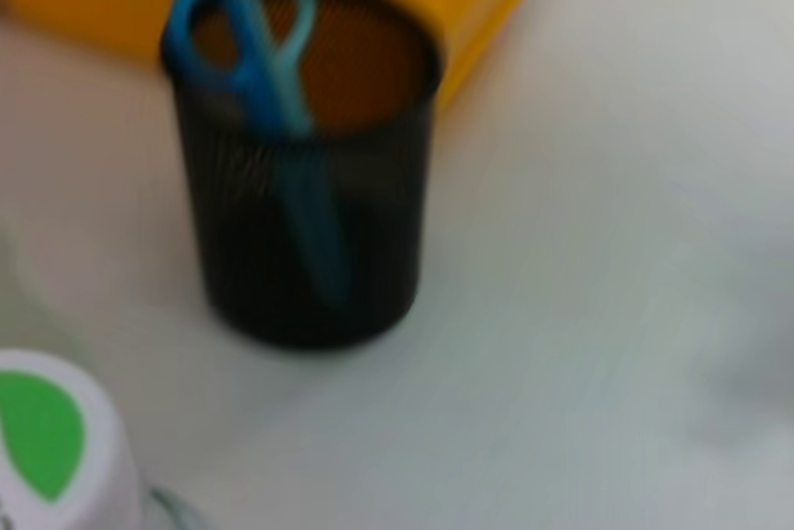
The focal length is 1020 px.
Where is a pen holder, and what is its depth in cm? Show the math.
Position in the image: (371, 69)
Endpoints: (190, 190), (428, 145)
Size in pixels = √((428 − 190)² + (190 − 145)²) = 242 px
Real size ≈ 7.4 cm
Depth = focal length × real size / size in pixels = 1020 × 7.4 / 242 = 31.2 cm
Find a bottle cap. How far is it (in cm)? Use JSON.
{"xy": [27, 492], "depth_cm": 12.0}
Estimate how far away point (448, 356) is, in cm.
35.5
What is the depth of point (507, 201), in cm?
41.2
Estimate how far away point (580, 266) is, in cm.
39.0
